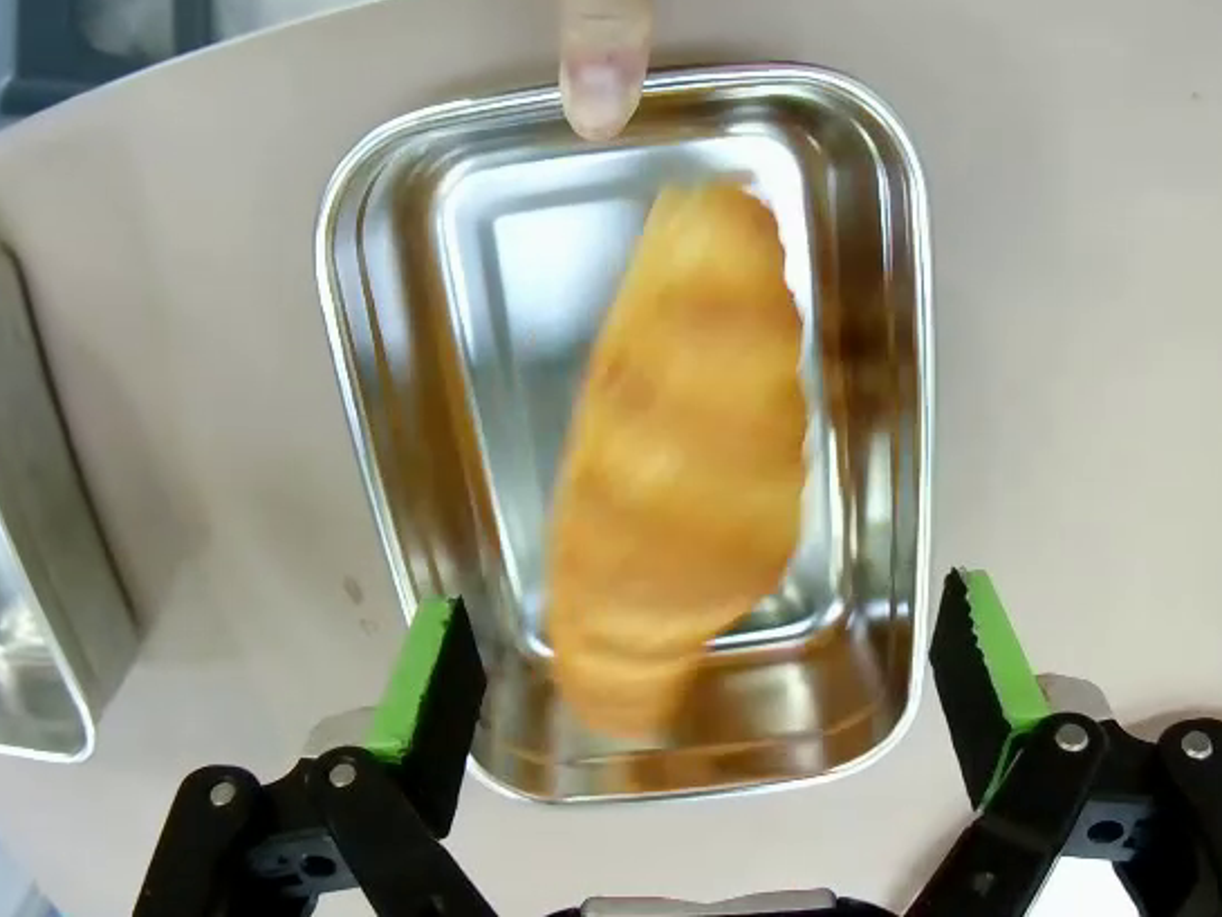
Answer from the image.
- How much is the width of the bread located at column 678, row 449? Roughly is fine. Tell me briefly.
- Just about 0.05 metres.
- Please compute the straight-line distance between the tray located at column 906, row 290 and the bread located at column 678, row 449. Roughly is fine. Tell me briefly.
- Estimated: 0.06 metres.
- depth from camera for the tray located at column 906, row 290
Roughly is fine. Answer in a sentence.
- It's 0.17 metres away.
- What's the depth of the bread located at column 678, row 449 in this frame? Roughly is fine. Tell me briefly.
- 0.17 metres, roughly.
